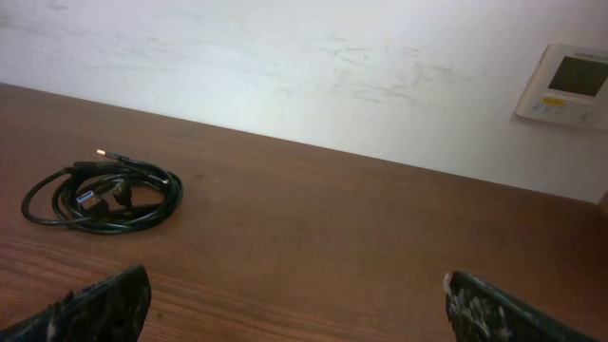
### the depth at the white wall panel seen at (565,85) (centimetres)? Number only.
52.0

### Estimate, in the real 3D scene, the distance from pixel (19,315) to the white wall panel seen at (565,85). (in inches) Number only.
30.4

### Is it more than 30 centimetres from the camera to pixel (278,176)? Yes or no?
Yes

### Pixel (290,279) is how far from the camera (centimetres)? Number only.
31.9

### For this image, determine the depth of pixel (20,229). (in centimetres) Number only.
31.8

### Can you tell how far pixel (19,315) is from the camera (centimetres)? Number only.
24.3

